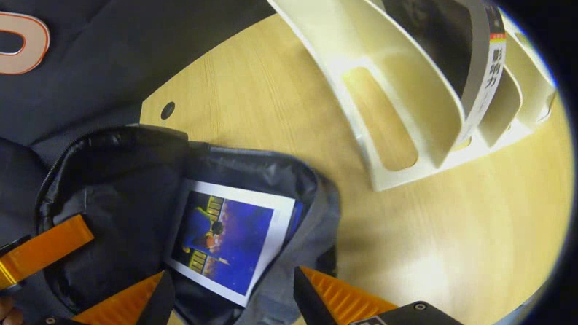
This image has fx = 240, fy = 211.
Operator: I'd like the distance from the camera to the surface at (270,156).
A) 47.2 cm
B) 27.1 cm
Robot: B
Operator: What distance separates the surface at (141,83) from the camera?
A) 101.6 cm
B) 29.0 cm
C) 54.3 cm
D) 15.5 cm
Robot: C
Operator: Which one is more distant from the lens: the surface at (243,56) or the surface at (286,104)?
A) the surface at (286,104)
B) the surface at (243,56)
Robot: B
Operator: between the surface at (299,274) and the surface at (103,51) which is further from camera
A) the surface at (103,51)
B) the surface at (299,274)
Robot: A
